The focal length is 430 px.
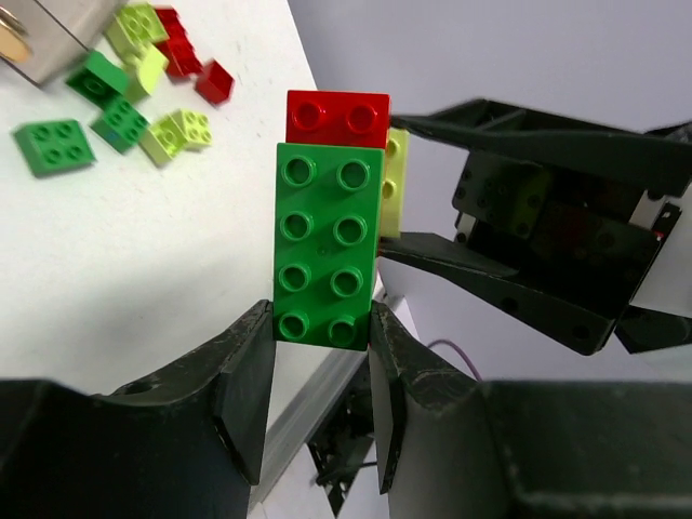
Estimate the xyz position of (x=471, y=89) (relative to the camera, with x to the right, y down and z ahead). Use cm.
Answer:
(20.1, -26.2, 63.3)

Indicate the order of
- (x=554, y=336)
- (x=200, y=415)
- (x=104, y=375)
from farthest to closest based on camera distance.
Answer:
(x=104, y=375) > (x=554, y=336) > (x=200, y=415)

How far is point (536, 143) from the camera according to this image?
0.578 ft

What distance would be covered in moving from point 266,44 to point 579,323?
1.768 feet

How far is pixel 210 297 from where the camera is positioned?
41.9cm

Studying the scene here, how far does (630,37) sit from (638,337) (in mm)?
457

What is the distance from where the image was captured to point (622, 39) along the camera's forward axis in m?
0.540

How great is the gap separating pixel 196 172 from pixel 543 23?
1.644 ft

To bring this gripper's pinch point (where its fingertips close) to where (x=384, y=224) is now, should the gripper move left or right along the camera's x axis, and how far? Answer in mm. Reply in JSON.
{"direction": "right", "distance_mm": 26}

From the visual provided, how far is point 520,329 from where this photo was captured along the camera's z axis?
757 millimetres

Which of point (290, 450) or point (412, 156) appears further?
point (412, 156)

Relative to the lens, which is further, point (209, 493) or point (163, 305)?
point (163, 305)

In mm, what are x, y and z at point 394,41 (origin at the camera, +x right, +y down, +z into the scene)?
(87, -342, 650)

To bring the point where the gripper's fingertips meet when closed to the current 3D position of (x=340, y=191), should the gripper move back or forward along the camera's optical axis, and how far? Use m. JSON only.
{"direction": "back", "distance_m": 0.024}

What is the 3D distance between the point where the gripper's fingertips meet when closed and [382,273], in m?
0.674

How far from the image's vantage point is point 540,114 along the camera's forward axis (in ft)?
0.668

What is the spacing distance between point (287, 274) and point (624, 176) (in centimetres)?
14.4

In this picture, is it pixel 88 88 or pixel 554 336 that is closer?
pixel 554 336

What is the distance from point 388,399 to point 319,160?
0.071 m

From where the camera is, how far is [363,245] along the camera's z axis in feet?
0.419

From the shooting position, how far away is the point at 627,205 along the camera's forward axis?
192mm

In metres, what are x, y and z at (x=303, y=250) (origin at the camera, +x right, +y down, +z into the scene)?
(-0.011, -0.004, 0.131)

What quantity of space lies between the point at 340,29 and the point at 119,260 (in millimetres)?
530

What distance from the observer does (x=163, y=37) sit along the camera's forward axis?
38.8 cm

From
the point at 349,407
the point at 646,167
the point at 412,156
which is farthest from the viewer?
the point at 412,156

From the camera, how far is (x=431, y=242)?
22.0 centimetres

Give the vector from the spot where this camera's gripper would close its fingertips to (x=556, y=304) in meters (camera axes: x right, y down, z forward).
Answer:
(0.106, 0.002, 0.044)
